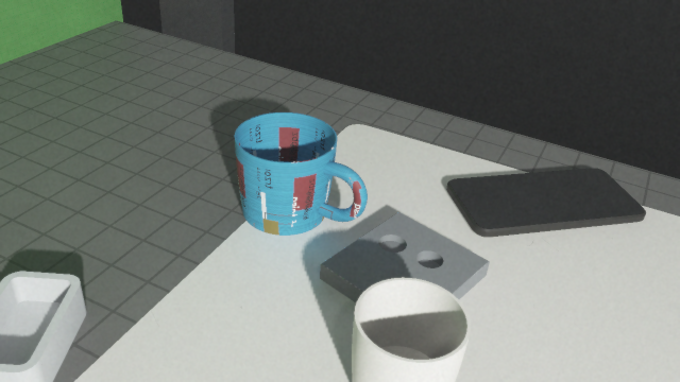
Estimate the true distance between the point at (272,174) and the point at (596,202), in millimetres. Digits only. 275
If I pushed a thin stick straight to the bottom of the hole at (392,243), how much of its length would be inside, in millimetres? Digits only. 6
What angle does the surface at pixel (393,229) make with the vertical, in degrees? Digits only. 89
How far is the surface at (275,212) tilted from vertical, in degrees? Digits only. 5
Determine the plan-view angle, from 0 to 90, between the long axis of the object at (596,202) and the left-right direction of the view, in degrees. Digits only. 13
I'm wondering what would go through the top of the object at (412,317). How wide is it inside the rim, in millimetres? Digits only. 58
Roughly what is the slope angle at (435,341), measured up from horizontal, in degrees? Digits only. 85
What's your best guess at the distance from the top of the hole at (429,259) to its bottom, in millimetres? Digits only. 8
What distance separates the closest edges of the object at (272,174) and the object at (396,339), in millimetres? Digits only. 98
